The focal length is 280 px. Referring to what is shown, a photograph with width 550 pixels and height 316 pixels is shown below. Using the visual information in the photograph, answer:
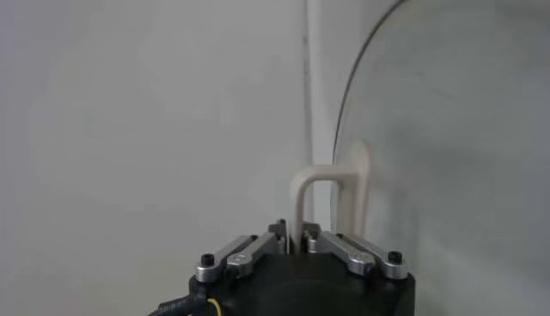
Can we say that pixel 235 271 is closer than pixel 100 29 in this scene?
Yes

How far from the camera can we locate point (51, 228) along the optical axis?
0.40m

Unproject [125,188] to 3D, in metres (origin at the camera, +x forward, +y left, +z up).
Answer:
(0.411, 0.224, -0.041)

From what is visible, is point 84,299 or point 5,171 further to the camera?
point 84,299

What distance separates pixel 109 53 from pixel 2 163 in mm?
206

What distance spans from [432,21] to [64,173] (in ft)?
1.52

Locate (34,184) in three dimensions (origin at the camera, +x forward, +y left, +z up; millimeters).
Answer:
(387, 337, -33)

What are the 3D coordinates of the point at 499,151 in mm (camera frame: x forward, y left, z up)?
(135, -107, 4)

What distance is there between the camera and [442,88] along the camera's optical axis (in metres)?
0.17

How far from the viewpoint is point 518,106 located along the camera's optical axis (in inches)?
4.89

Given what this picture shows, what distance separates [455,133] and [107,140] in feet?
1.36

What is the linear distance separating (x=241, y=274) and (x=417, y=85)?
16.4 cm

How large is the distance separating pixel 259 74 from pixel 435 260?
1.108 ft

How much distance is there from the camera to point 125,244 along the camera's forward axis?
0.42 meters

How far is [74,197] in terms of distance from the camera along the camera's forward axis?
1.310 ft

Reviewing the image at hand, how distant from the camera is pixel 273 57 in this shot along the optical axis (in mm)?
426

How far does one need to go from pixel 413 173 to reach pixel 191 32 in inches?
13.81

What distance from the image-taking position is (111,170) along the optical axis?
40.4 centimetres

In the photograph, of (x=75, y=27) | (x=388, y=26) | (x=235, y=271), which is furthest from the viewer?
(x=75, y=27)

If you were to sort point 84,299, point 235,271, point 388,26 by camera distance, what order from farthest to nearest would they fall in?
point 84,299, point 388,26, point 235,271

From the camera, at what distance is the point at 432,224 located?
0.18 meters

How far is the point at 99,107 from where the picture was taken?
388 millimetres
